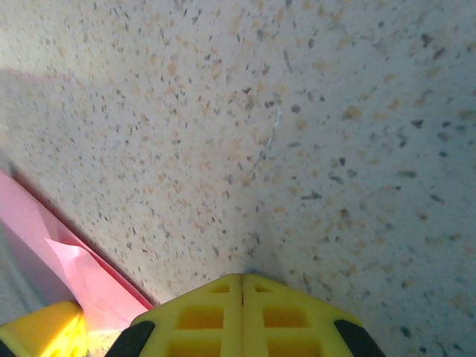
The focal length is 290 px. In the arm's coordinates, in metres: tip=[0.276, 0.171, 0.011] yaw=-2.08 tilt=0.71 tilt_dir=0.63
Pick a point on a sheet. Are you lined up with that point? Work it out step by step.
Sheet: at (74, 276)
Going straight down, the gripper lands at: (248, 286)
Error right in the picture: about -0.132 m
Error up in the picture: about -0.039 m (as if seen from straight overhead; perspective puts the point's pixel above the landing spot)
Picture right, in the arm's axes = (cos(yaw), sin(yaw)) = (cos(-2.08), sin(-2.08)) = (-0.487, -0.873)
Picture up, in the arm's axes = (-sin(yaw), cos(yaw)) = (0.873, -0.487)
Move = error right * picture right + error up * picture up = -0.132 * (-0.487, -0.873) + (-0.039) * (0.873, -0.487) = (0.030, 0.134) m
Target = tip + move = (0.276, 0.171) + (0.030, 0.134) = (0.306, 0.305) m
Distance to move = sqrt(0.030^2 + 0.134^2) = 0.137 m
Lined up (within 0.02 m)? 0.137 >= 0.02, so no
